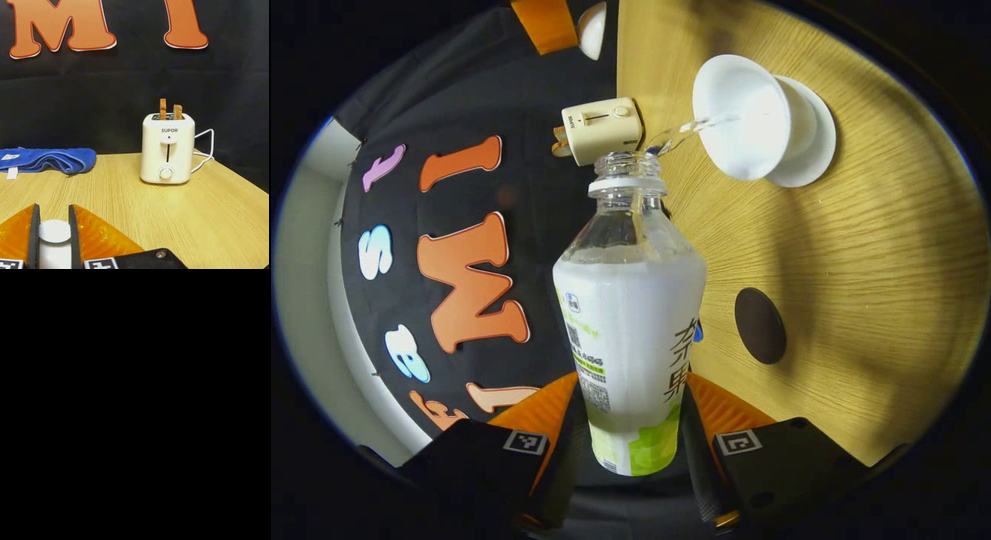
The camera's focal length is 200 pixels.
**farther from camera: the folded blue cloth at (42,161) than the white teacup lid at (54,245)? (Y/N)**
Y

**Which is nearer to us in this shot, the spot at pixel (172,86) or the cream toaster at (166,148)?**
cream toaster at (166,148)

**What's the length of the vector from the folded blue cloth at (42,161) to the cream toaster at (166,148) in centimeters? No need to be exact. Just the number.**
33

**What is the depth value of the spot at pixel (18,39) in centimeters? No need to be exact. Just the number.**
46

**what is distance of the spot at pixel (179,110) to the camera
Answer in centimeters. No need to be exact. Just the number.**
43

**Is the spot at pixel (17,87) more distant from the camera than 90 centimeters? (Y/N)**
N

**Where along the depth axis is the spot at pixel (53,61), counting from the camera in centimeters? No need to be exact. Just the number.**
50

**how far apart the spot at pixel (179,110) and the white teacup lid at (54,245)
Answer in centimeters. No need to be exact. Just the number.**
38

